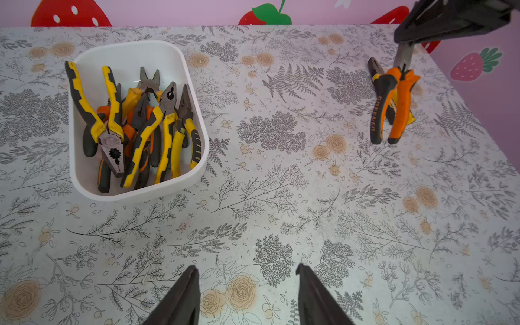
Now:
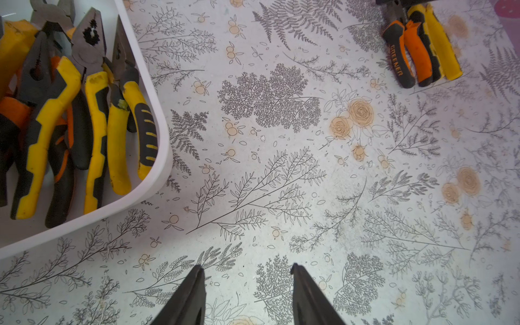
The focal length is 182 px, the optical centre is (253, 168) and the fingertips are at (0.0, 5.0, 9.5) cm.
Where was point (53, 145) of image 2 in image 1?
[142, 151]
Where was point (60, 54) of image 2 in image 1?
[149, 104]
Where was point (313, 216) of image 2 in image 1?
[298, 210]
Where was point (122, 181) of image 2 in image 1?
[177, 173]
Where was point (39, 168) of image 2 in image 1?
[138, 161]
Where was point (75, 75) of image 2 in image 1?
[161, 115]
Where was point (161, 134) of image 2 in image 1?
[205, 145]
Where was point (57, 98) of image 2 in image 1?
[150, 126]
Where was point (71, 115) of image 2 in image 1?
[152, 136]
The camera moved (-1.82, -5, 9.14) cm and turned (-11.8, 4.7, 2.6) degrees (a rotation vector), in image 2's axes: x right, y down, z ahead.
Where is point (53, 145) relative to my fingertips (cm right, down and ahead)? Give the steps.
Match in image 1: (142, 151)
Lens distortion: small
With the camera's turn undone = (142, 151) rotated by (11.8, -4.7, -2.6) degrees = (114, 116)
Disparity in x = 114 - 53 = 61 px
Pixels from centre = 114 - 253 = -139 px
Depth = (focal length * move right - pixels from centre * move ahead) / disparity = (182 * (-1.82) - (-139) * 9.14) / 61 = (-331.24 - (-1270.46)) / 61 = 939.22 / 61 = 15.4 cm
Right of the camera = (x - centre x) * depth / focal length = (53 - 253) * 15.4 / 182 = -16.9 cm
Down from the camera = (y - centre y) * depth / focal length = (145 - 168) * 15.4 / 182 = -1.9 cm
Offset = (right, down, depth) - fingertips = (-16.9, -1.9, 15.4) - (0.0, 5.0, 9.5) = (-16.9, -6.9, 5.9) cm
Between the fingers? no
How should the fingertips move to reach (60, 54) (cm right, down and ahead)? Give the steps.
Match in image 1: (149, 104)
Lens distortion: small
With the camera's turn undone = (149, 104) rotated by (11.8, -4.7, -2.6) degrees = (112, 59)
Disparity in x = 112 - 60 = 52 px
Pixels from centre = 112 - 253 = -141 px
Depth = (focal length * move right - pixels from centre * move ahead) / disparity = (182 * (-1.82) - (-141) * 9.14) / 52 = (-331.24 - (-1288.74)) / 52 = 957.5 / 52 = 18.4 cm
Right of the camera: about -19.6 cm
Down from the camera: about -11.0 cm
Offset = (right, down, depth) - fingertips = (-19.6, -11.0, 18.4) - (0.0, 5.0, 9.5) = (-19.6, -16.0, 8.9) cm
Between the fingers? no
